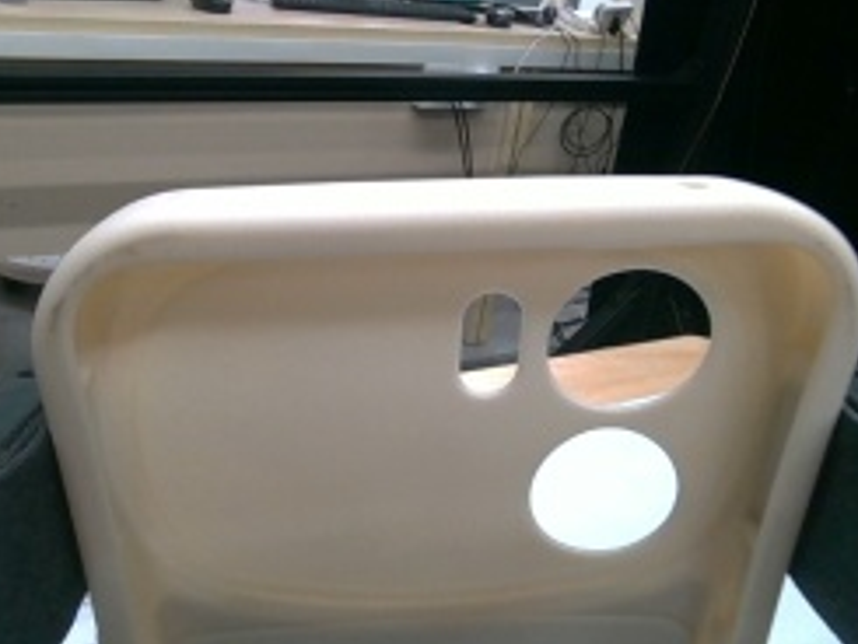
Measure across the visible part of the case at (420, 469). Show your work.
True size ≈ 7.7 cm
Edges: (64, 469), (814, 469)
Size in the image = 814 - 64 = 750 px
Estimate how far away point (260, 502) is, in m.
0.082
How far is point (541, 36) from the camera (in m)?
1.581
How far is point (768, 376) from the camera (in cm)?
7.8
